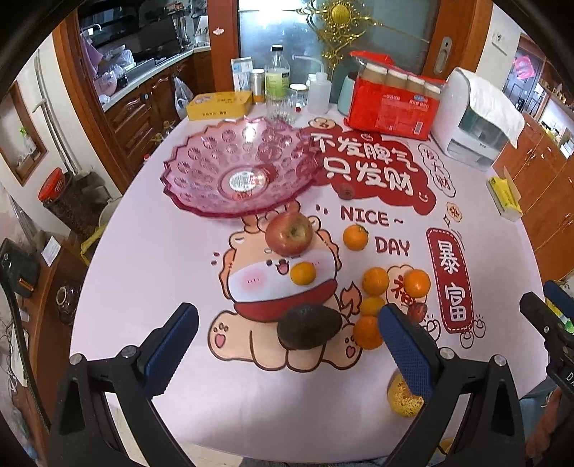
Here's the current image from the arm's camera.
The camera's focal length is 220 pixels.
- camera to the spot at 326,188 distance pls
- 406 mm
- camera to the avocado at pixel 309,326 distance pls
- 232 mm
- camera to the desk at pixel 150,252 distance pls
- 325 mm
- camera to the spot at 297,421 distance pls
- 213 mm
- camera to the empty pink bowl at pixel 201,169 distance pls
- 392 mm
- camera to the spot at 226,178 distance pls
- 409 mm
